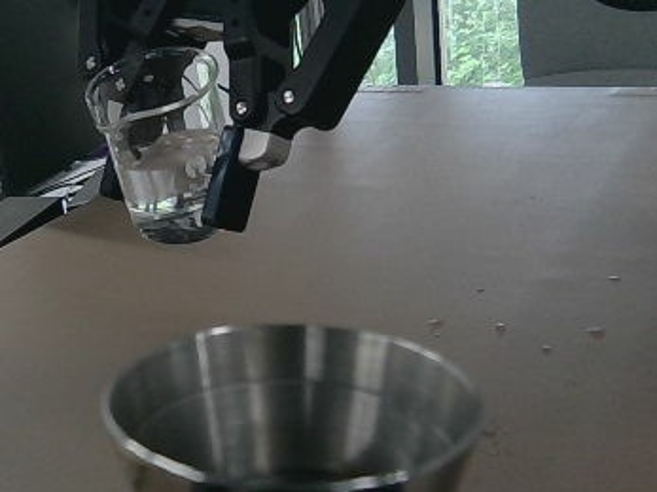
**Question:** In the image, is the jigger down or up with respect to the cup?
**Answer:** Down.

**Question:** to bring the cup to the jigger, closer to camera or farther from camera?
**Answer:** Closer.

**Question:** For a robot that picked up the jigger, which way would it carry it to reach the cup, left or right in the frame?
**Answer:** Left.

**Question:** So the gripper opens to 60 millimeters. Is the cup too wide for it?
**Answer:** No.

